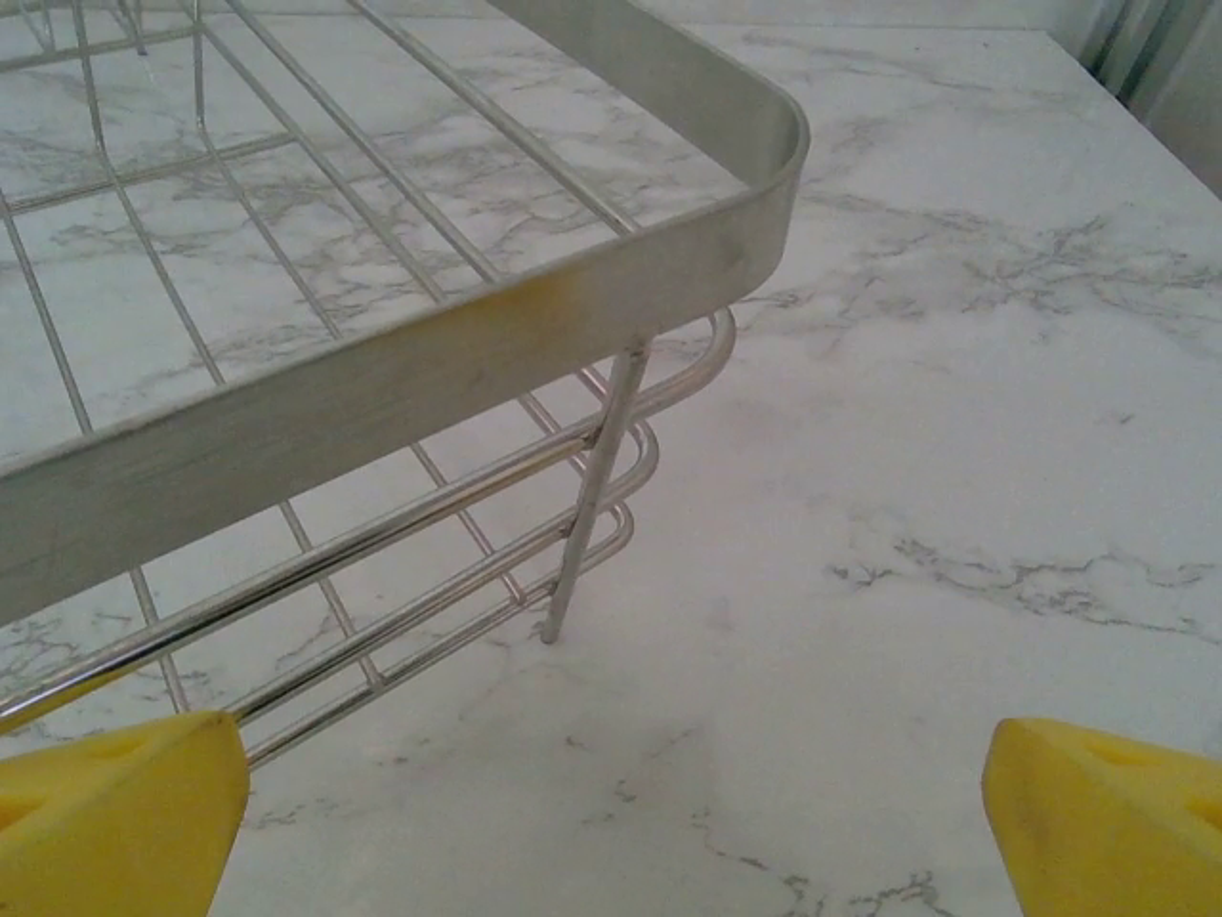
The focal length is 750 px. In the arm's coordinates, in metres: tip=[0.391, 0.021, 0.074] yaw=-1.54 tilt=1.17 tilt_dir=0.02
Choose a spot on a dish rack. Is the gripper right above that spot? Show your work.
Dish rack: at (100, 505)
Going straight down, the gripper lands at: (605, 879)
Offset right in the image ~ -0.040 m
Offset up in the image ~ -0.001 m
Image right, in the arm's axes = (cos(yaw), sin(yaw)) = (cos(-1.54), sin(-1.54)) = (0.031, -1.000)
Image up, in the arm's axes = (-sin(yaw), cos(yaw)) = (1.000, 0.031)
Move = offset right * image right + offset up * image up = -0.040 * (0.031, -1.000) + (-0.001) * (1.000, 0.031) = (-0.002, 0.040) m
Goal = tip + move = (0.391, 0.021) + (-0.002, 0.040) = (0.389, 0.061) m
Distance to move = sqrt((-0.002)**2 + 0.040**2) = 0.040 m
Lined up (within 0.02 m)? 0.040 >= 0.02, so no
